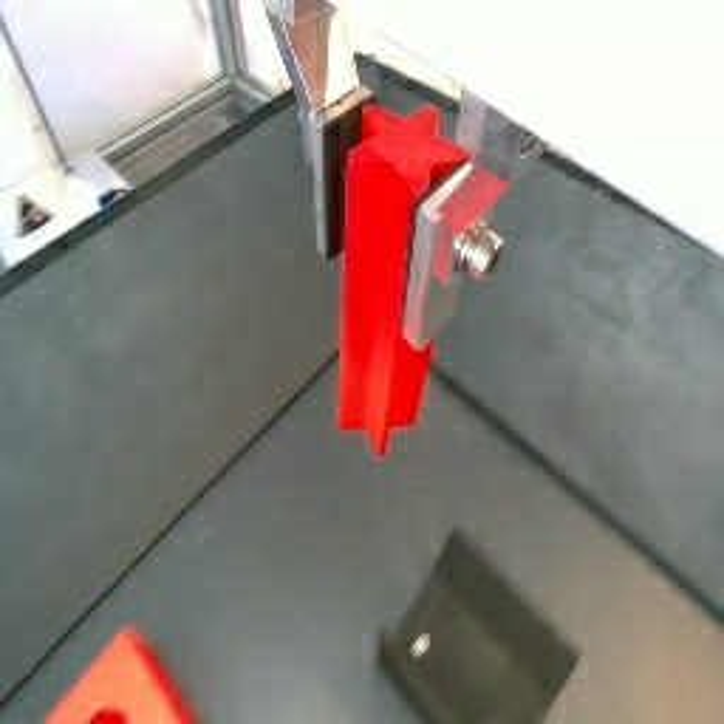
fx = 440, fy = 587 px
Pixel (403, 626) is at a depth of 38.3 centimetres.
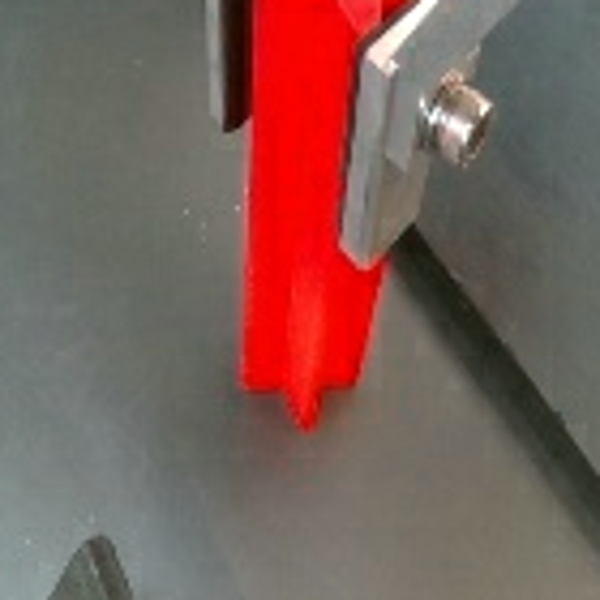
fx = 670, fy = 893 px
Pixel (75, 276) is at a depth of 20.6 centimetres.
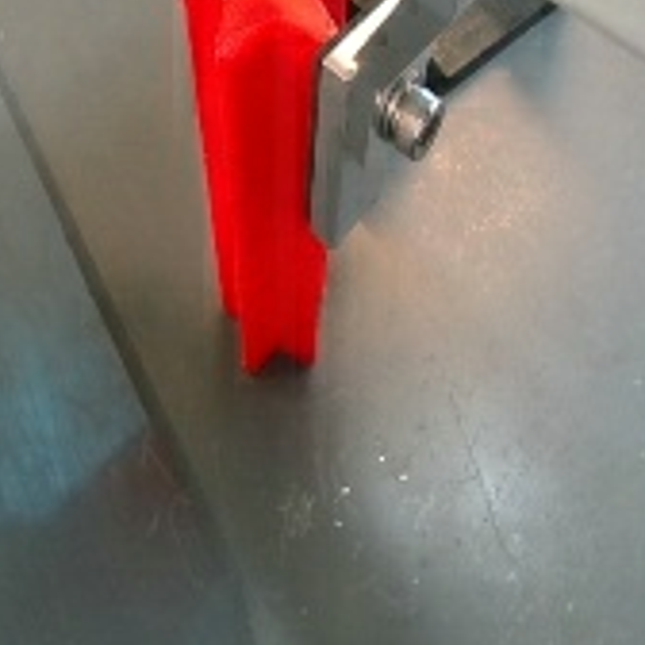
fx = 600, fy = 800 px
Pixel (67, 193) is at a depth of 22.0 centimetres.
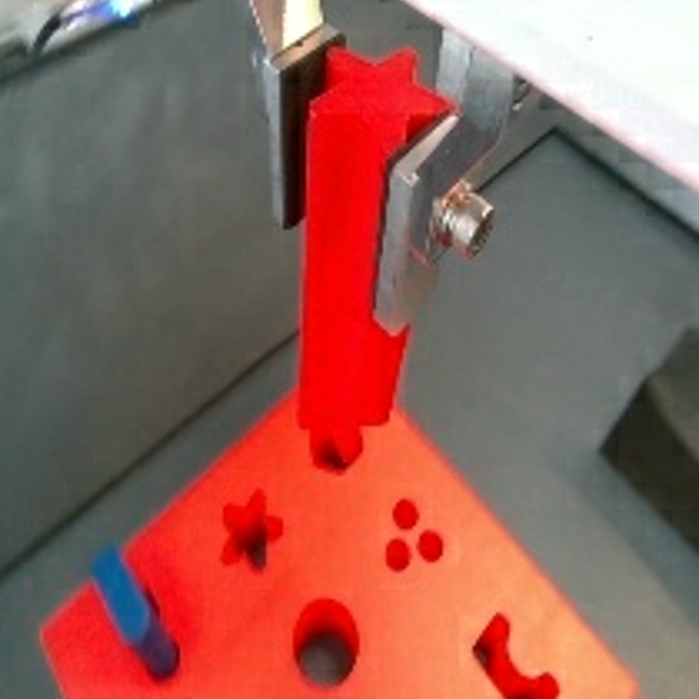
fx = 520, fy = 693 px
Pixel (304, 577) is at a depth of 29.9 centimetres.
